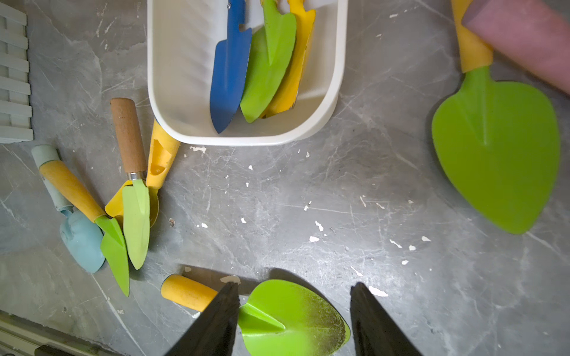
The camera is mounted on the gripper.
- For an observer opposite the camera and looking at it, does the shovel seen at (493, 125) appear to the right of the wooden handle seen at (123, 108)?
- no
- With a horizontal ruler's zero at the left edge of the photo, which has the smaller reading, the yellow handle seen at (54, 169) or the shovel?
- the yellow handle
- Which half of the photo should I crop off to remove the yellow handle seen at (54, 169), left or right?
- left
